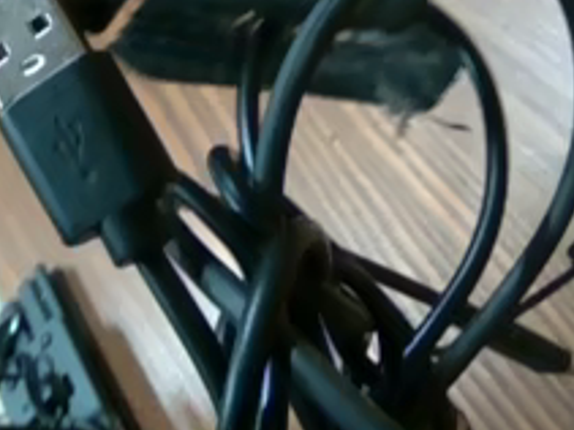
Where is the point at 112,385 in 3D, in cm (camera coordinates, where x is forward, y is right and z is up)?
(51.7, -10.3, -9.9)

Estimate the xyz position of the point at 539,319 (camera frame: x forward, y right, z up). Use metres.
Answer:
(0.373, 0.104, -0.043)

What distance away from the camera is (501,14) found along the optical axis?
41.3 centimetres

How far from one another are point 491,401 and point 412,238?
0.271ft

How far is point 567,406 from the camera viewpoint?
0.359 m

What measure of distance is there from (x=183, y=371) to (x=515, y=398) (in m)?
0.190

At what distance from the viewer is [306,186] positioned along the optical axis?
0.462 meters

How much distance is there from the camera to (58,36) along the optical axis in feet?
0.355

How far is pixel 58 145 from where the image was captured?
10.9 centimetres

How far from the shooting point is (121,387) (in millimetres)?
513

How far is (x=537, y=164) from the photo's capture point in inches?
15.25

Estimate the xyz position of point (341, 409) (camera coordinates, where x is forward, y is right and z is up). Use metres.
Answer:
(0.106, 0.006, -0.023)

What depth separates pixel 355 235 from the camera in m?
0.438

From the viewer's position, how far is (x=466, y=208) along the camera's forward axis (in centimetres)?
40.4
